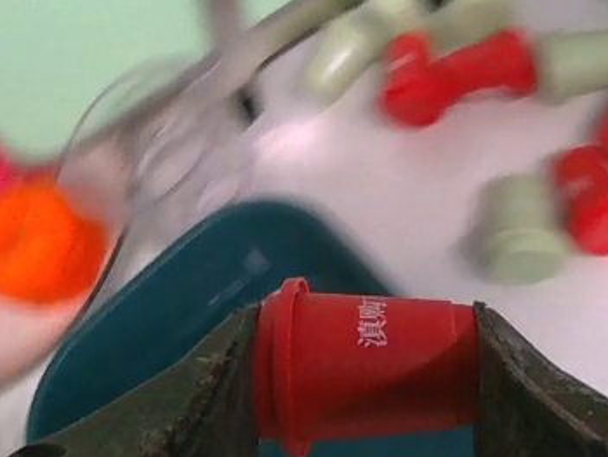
Give me the direct distance from the spot at pixel 534,430 to the spot at pixel 403,450. Report lengths in m.

about 0.207 m

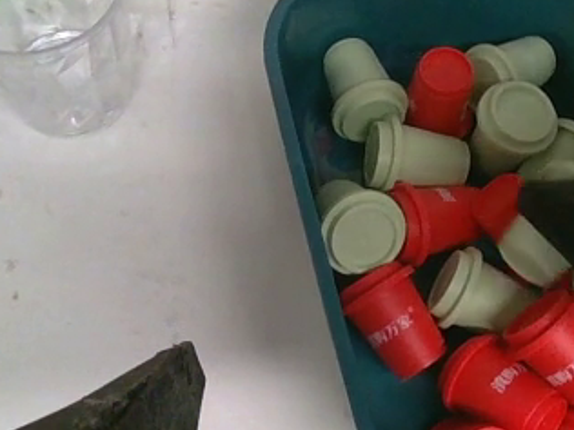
Give me the direct distance from the spot at pixel 284,115 to the spot at pixel 558,122. Report lengths in m.

about 0.130 m

